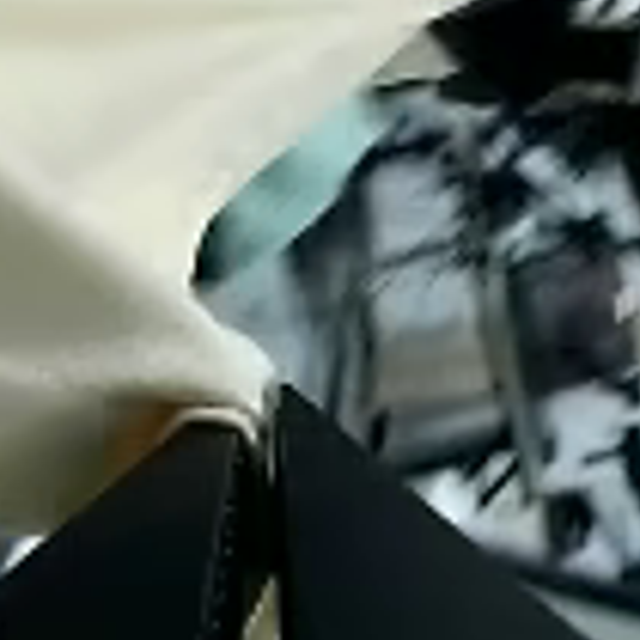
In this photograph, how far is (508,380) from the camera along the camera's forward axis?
3294 mm

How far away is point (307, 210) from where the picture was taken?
1111 millimetres

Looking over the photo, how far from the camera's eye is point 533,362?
137.43 inches

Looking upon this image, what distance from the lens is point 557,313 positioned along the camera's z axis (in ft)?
11.585
